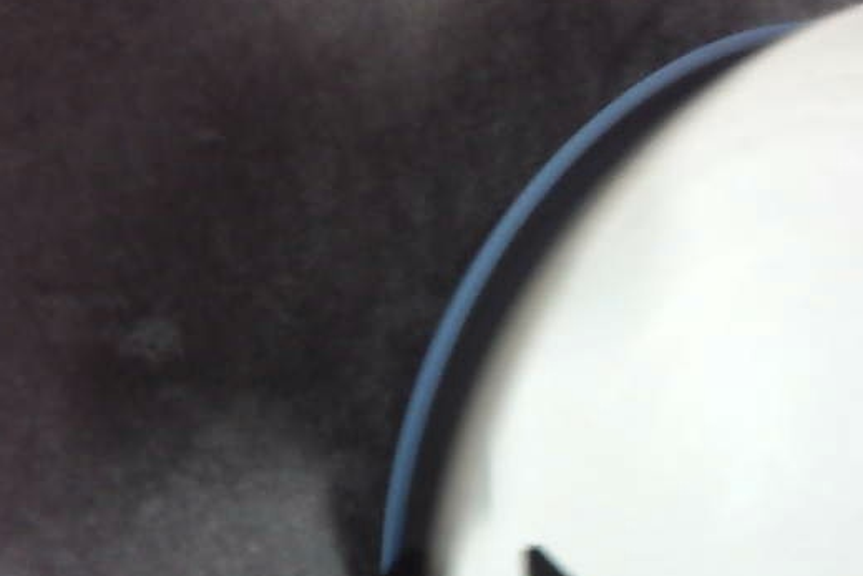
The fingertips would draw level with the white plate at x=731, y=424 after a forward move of 45 mm.
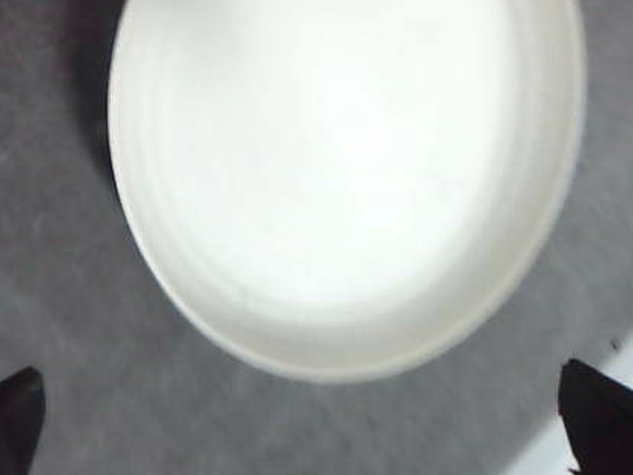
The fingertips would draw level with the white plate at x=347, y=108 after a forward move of 172 mm.
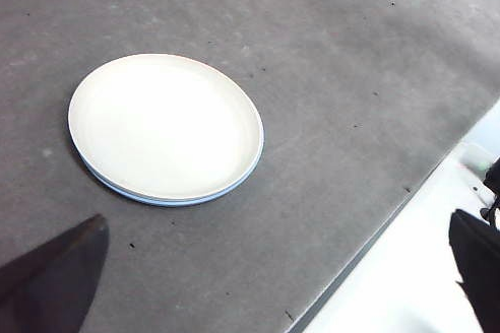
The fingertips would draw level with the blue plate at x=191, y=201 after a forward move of 305 mm.
